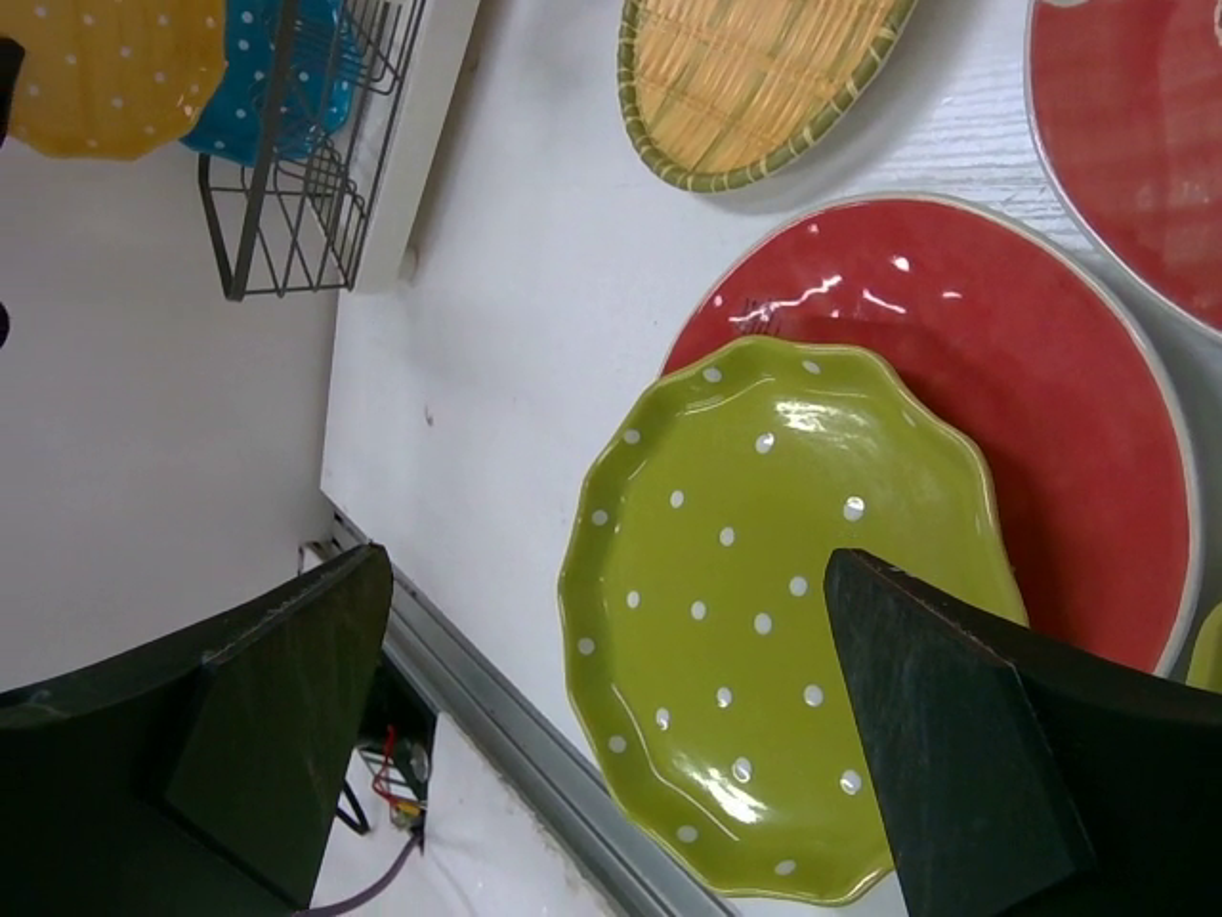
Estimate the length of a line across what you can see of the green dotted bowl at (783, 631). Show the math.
True span: about 18.4 cm
Edges: (651, 834), (898, 379)
Apparent span = sqrt((898 - 651)^2 + (834 - 379)^2) = 518 px
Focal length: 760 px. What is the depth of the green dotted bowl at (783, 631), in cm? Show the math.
Depth = focal length * true span / apparent span = 760 * 18.4 / 518 = 27.0 cm
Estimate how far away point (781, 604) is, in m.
0.27
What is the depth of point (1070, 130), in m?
0.20
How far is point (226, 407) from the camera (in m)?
0.79
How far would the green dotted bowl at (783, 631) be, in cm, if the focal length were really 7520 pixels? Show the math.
Depth = focal length * true span / apparent span = 7520 * 18.4 / 518 = 267.1 cm
